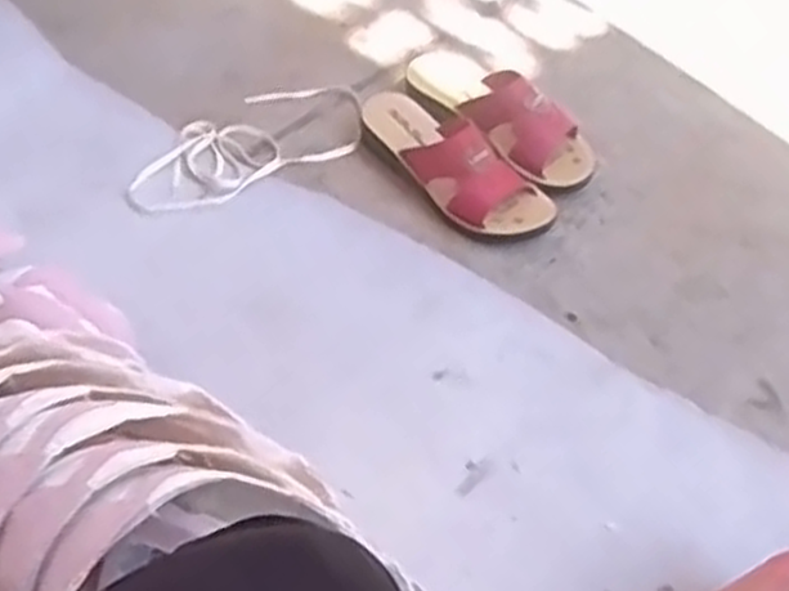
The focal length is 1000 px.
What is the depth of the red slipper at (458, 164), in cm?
99.7
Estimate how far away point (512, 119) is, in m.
1.00
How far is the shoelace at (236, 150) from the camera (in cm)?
102.5
